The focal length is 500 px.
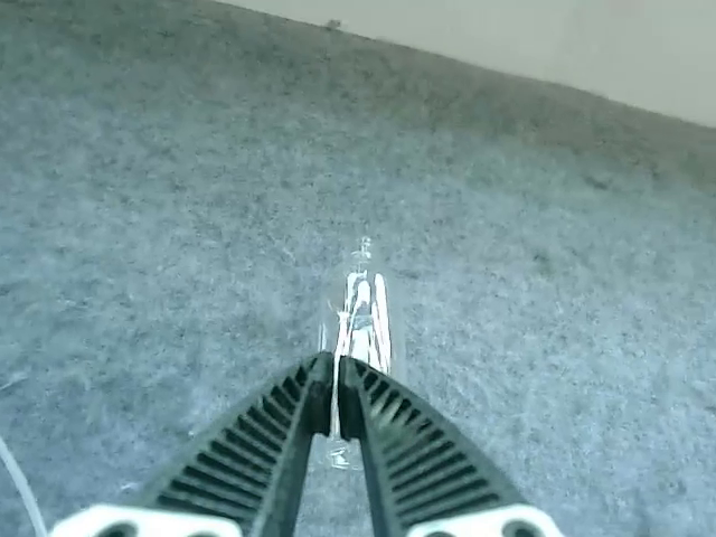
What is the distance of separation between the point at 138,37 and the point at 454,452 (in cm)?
37.6

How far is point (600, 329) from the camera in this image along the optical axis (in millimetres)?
300

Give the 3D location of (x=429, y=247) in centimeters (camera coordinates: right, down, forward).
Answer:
(3.5, -1.3, 30.5)

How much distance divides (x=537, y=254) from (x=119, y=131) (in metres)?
0.267

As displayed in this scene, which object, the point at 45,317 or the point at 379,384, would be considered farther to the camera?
the point at 45,317

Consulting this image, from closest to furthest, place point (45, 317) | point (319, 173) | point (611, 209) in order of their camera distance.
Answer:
point (45, 317) → point (319, 173) → point (611, 209)

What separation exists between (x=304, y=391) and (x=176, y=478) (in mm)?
35

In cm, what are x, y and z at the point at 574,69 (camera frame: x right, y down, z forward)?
(17.7, -17.3, 44.1)

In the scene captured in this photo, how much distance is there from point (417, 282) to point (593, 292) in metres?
0.116

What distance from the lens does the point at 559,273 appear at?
318 mm

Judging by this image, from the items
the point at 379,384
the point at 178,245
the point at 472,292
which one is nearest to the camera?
the point at 379,384

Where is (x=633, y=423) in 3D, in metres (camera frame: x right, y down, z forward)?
(0.139, 0.082, 0.267)

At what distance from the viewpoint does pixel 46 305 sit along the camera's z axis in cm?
22.9

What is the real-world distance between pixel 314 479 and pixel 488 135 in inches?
10.99

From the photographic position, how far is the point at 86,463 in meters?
0.197

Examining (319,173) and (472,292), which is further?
(319,173)

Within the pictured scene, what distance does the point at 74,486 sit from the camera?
19.1 cm

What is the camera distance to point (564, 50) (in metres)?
0.429

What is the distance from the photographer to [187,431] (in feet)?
0.697

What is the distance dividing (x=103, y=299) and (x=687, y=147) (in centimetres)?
46.8

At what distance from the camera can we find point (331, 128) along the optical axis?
34.8cm

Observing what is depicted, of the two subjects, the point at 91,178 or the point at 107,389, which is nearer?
the point at 107,389

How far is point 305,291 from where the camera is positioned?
266 millimetres
